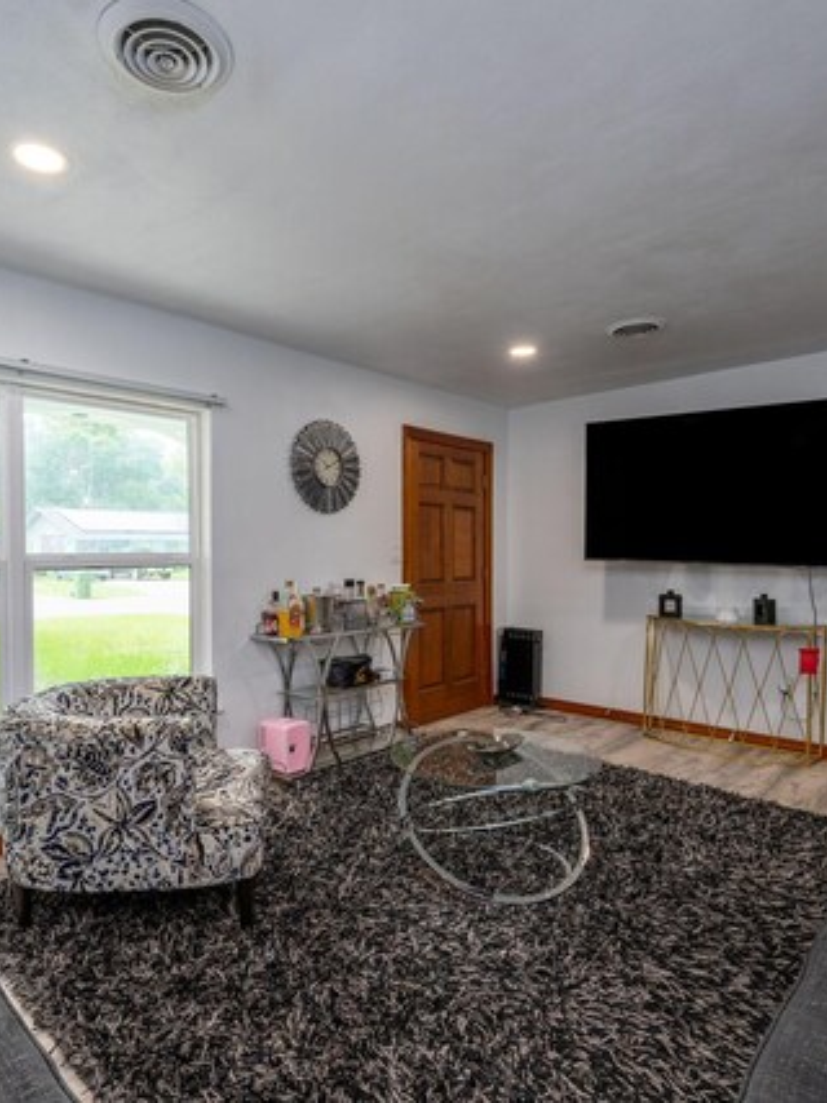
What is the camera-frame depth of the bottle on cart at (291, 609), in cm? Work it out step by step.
Opposite edges: (292, 580), (291, 640)
True size across the view ~ 33.9 cm
Size in the image = sqrt((292 - 291)**2 + (640 - 580)**2) = 60 px
Focal length ~ 670 px
Distance = focal length * true size / size in the image = 670 * 33.9 / 60 = 378.6 cm
